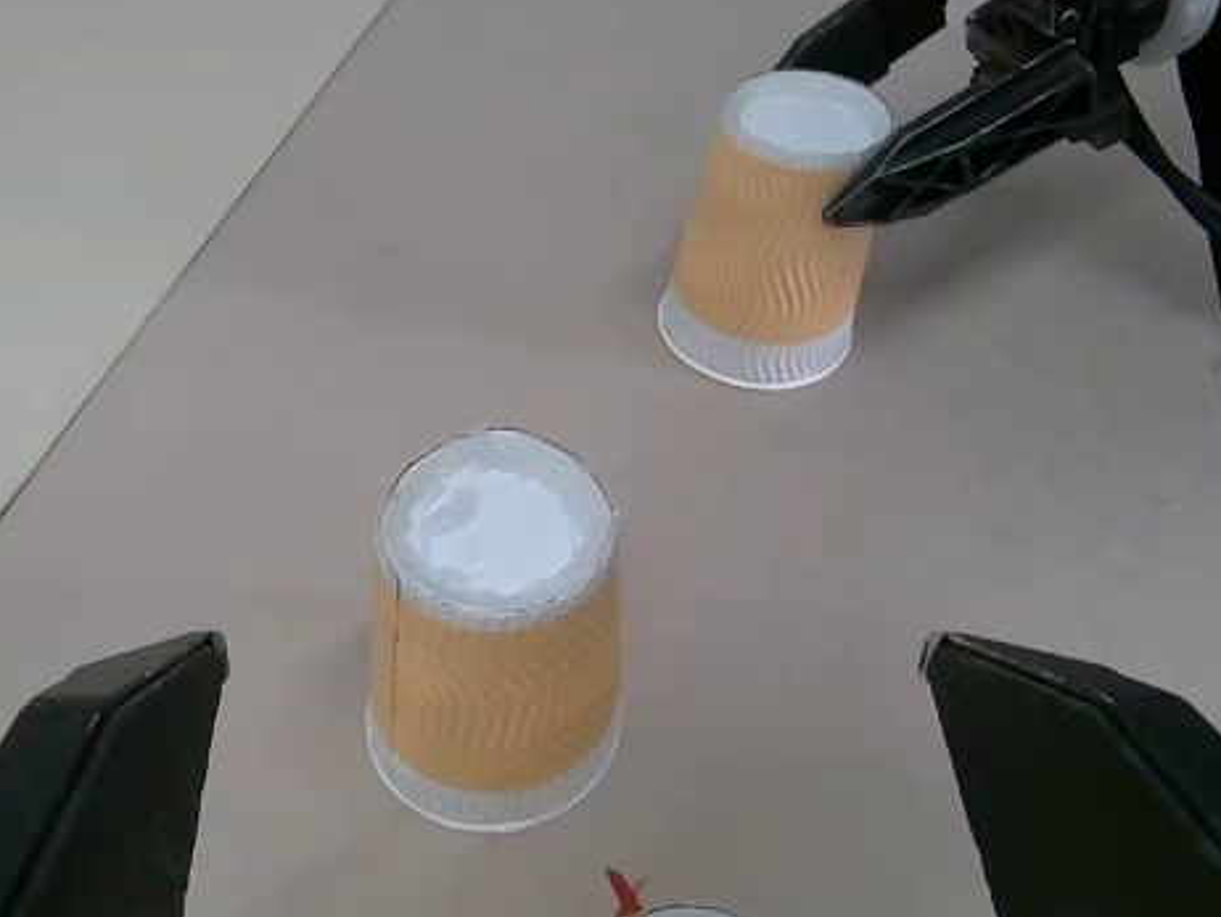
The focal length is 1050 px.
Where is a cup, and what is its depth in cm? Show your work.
Location: (757, 307)
Edge pixels: (740, 386), (818, 74)
Size in pixels = √((818 − 740)² + (386 − 74)²) = 322 px
True size ≈ 10.5 cm
Depth = focal length × true size ÷ size in pixels = 1050 × 10.5 ÷ 322 = 34.2 cm
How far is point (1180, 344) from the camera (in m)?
0.38
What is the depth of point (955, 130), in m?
0.31
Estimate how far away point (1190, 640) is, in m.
0.30
